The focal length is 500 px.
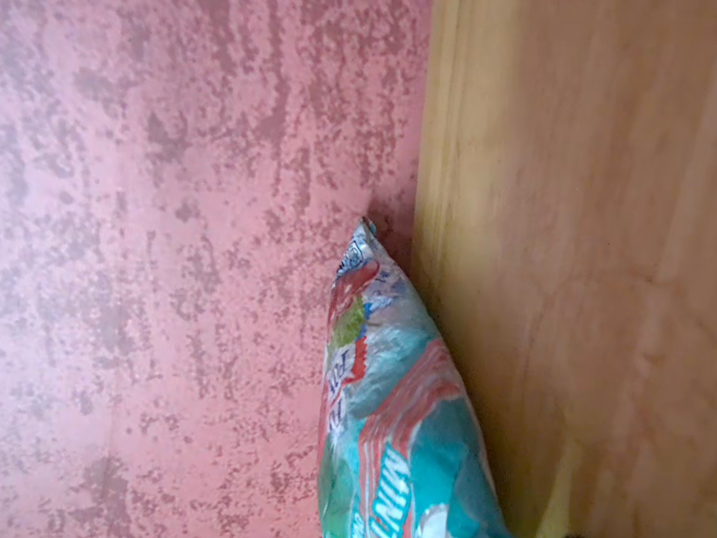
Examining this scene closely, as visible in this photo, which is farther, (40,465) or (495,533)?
(40,465)

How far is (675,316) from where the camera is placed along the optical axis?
0.208 ft

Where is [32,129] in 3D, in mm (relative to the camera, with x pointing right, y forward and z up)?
(-100, 190, 41)

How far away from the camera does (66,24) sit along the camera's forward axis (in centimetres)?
18.2

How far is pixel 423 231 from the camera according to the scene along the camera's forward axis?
19.6 centimetres

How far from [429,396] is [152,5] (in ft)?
0.478

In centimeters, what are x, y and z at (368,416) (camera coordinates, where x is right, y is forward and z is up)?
(0.4, 14.2, -3.9)

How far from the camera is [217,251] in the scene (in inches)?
8.33

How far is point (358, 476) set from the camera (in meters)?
0.146

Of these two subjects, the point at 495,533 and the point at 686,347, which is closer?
the point at 686,347

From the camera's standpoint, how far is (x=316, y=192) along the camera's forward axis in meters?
0.208

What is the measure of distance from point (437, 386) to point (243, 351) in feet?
0.392

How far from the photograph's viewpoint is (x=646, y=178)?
0.228 ft

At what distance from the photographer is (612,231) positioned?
7.8 cm

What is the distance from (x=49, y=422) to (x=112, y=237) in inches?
3.00

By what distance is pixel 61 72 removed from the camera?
0.609ft

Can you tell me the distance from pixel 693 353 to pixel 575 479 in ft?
0.134

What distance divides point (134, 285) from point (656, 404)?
19.1cm

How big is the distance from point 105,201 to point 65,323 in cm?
4.7

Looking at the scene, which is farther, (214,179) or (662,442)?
(214,179)

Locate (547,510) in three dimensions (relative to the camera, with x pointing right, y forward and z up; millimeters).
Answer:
(41, 101, -49)

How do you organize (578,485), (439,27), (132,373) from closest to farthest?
(578,485) < (439,27) < (132,373)

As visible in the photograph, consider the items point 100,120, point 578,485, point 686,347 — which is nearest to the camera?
point 686,347
